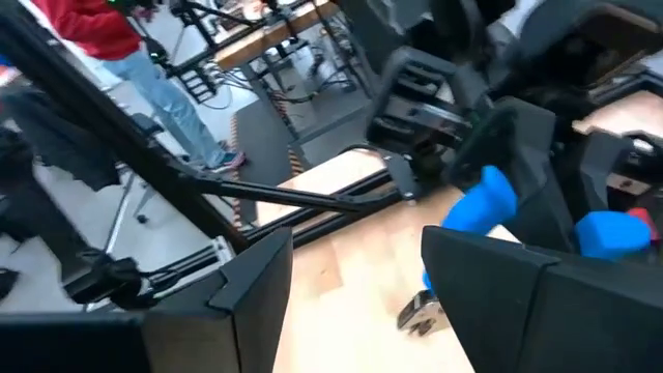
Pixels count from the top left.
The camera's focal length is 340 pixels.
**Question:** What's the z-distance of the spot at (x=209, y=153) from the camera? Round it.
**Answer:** roughly 240 centimetres

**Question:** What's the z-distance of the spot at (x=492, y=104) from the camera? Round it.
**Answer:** roughly 18 centimetres

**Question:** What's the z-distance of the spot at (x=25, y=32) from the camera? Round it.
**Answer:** roughly 34 centimetres

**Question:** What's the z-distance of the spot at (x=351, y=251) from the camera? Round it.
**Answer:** roughly 56 centimetres

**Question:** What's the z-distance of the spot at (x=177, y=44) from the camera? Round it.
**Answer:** roughly 175 centimetres

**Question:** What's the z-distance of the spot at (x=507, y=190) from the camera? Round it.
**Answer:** roughly 12 centimetres

